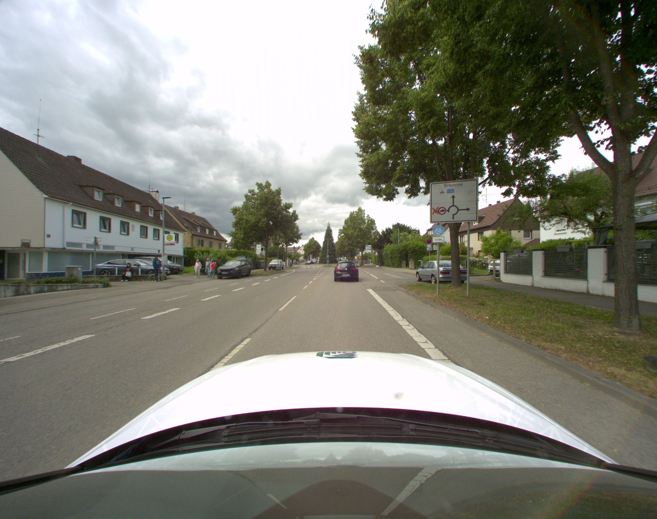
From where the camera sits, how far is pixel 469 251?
38.4 meters

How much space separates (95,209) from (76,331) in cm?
2319

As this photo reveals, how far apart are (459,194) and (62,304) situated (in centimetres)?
1527

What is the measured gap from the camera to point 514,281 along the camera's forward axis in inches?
506

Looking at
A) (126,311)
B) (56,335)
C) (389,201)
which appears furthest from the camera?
(389,201)

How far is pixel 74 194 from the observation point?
21.0 meters

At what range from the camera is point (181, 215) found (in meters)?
50.4

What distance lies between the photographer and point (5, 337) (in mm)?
5149

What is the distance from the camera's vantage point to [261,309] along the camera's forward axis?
773cm

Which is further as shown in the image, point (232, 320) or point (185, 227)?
point (185, 227)

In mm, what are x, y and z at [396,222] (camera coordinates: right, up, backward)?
(12025, 6571, -46392)

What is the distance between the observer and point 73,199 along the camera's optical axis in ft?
65.8

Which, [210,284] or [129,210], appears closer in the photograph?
[210,284]

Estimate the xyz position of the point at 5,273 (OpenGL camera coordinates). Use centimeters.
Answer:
(-2358, -108, -1768)

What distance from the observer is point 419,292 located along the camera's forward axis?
33.0 feet

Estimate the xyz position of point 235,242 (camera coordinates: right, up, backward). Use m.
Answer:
(-29.90, 4.55, -75.06)

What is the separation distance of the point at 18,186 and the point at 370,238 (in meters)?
42.1

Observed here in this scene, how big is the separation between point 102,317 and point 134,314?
0.72 meters

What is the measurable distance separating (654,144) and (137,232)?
3609cm

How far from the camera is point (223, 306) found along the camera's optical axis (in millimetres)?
8423

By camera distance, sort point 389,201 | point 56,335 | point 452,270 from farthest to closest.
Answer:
point 389,201 → point 452,270 → point 56,335

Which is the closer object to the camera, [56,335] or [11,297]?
[56,335]

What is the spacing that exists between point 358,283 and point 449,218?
7.96m
